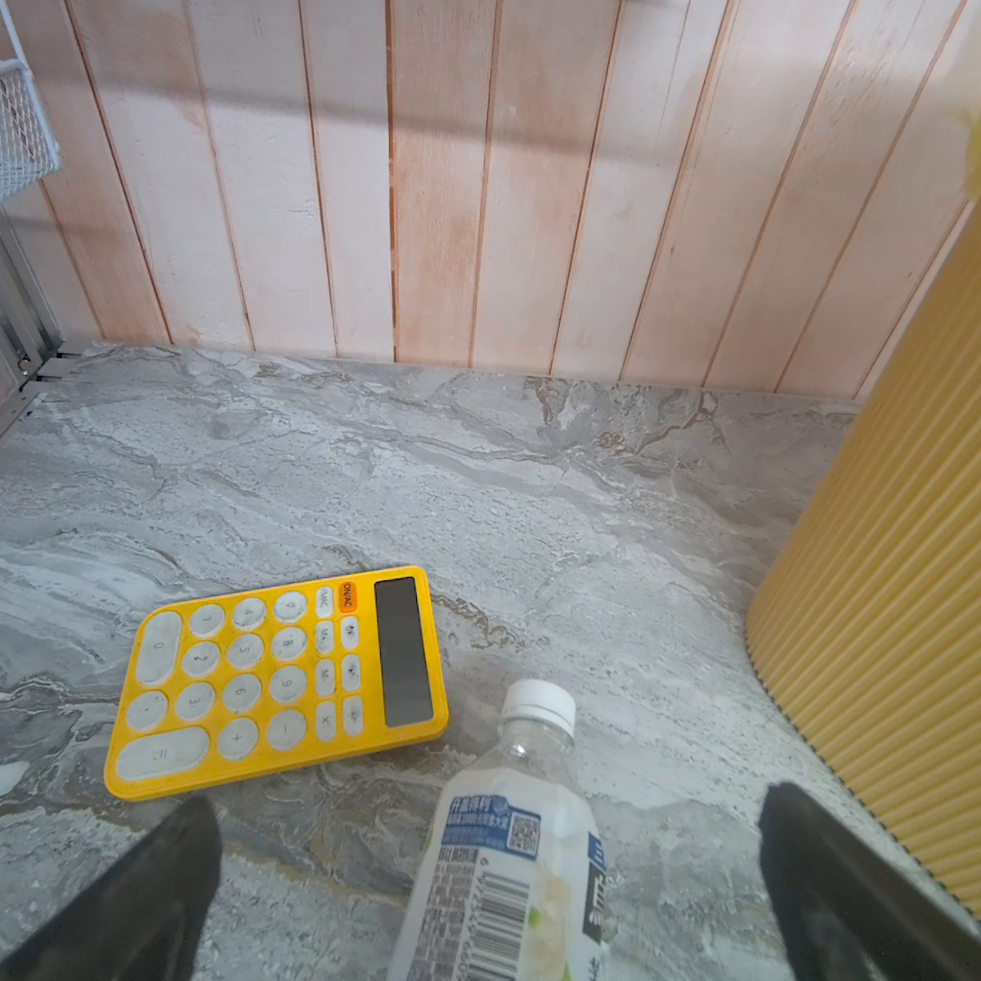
If this scene were split into depth-ordered layers for compositing, would the layer for the yellow calculator sit above the layer for the bottle at <503, 917>? Answer: no
A person stands in front of the camera, facing it. Which of their hands, left or right, is nearer to the yellow calculator? Answer: right
Which side edge of the image is the bottle at <503, 917> not nearer to than the yellow calculator, left or right? Answer: left
If a fog effect that thickens with distance were added to this image, which of the yellow calculator or the bottle at <503, 917> would look more washed out? Answer: the yellow calculator
